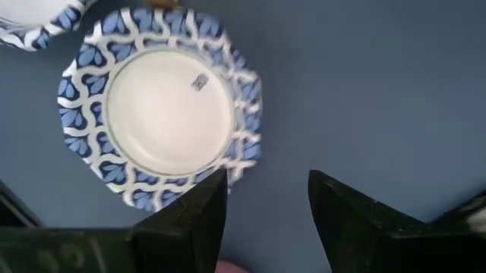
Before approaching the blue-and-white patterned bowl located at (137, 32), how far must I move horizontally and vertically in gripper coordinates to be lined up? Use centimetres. 10.6 centimetres left, 6.7 centimetres up.
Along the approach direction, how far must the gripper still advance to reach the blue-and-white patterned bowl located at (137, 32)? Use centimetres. ~14.2 centimetres.
